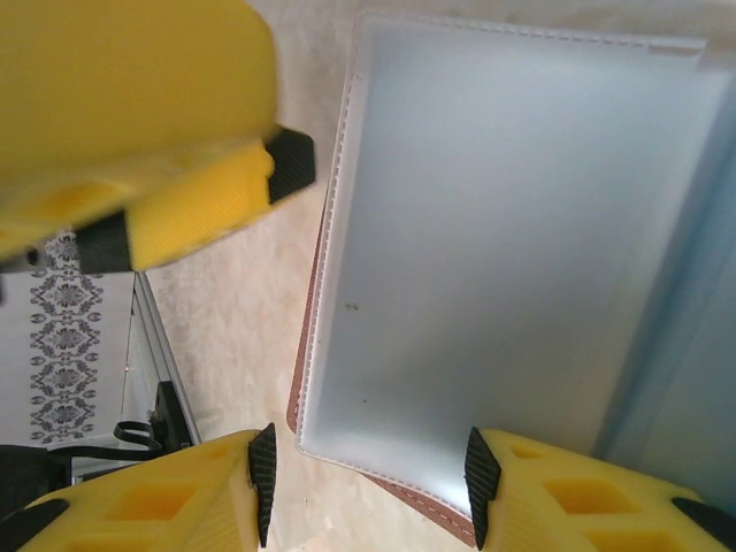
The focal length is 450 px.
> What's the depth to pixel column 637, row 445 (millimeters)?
approximately 77 millimeters
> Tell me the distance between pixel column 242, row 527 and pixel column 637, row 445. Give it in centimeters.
approximately 6.9 centimeters
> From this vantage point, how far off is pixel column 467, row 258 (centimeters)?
approximately 9.3 centimeters
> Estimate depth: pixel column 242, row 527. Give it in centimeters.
approximately 7.6 centimeters
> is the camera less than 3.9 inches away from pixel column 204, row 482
yep
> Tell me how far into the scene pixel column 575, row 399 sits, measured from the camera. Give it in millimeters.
approximately 84 millimeters
